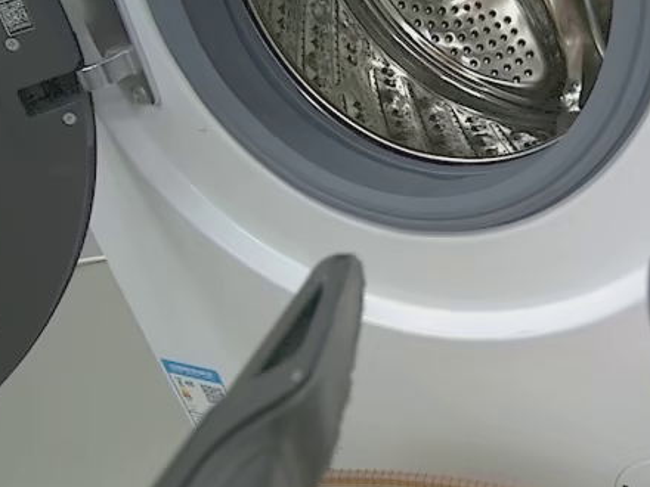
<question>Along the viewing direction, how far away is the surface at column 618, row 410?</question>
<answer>Close to 19.7 inches.</answer>
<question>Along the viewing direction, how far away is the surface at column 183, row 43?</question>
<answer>Close to 21.2 inches.</answer>
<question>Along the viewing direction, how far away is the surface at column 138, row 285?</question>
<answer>Close to 27.5 inches.</answer>
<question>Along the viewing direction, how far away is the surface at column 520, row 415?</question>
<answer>Close to 21.7 inches.</answer>
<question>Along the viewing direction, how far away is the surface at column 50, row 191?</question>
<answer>Close to 21.4 inches.</answer>
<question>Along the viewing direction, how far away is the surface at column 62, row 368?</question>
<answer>Close to 42.0 inches.</answer>
